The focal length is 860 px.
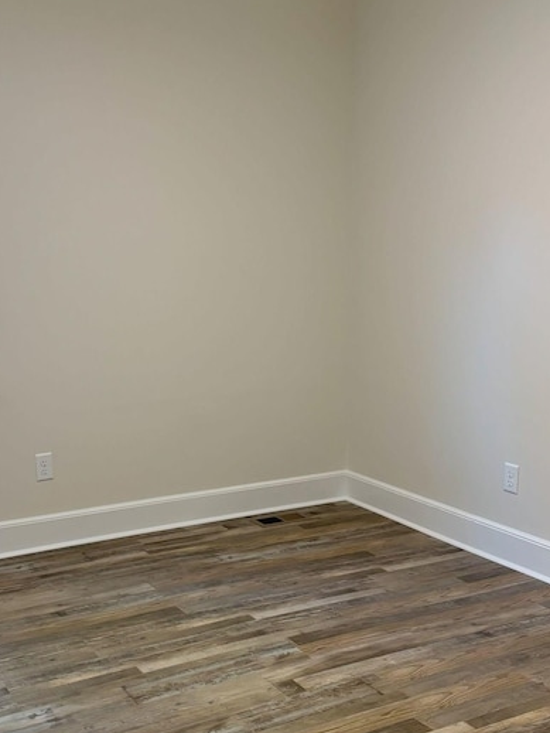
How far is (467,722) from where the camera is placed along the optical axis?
8.08 feet

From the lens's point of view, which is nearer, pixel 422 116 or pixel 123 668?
pixel 123 668

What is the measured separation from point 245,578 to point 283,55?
2.53m

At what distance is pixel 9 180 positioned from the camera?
3.65 metres

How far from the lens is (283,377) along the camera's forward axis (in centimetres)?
449

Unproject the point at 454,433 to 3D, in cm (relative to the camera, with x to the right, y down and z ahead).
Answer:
(83, 32, 403)

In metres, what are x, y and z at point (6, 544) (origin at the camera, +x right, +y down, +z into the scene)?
(-1.20, 0.80, 3.77)

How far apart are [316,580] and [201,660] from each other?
831 millimetres

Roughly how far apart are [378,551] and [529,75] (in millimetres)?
2104

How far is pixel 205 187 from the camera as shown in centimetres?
415

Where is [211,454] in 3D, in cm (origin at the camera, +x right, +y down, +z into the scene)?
(-32, 45, 430)

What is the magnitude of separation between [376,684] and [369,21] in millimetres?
3228

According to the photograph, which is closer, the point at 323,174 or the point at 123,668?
the point at 123,668

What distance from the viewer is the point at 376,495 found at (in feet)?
14.8

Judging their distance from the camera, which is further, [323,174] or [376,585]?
[323,174]

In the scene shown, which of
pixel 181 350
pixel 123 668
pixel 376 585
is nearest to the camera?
pixel 123 668

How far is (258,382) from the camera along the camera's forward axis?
4.41m

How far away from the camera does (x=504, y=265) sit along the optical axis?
370cm

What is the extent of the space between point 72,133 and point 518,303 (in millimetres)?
2048

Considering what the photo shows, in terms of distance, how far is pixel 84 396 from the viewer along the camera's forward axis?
3925 mm

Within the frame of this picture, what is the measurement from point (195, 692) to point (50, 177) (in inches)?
89.4

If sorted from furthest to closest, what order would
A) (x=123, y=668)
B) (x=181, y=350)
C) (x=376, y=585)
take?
(x=181, y=350), (x=376, y=585), (x=123, y=668)

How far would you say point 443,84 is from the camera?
397 centimetres
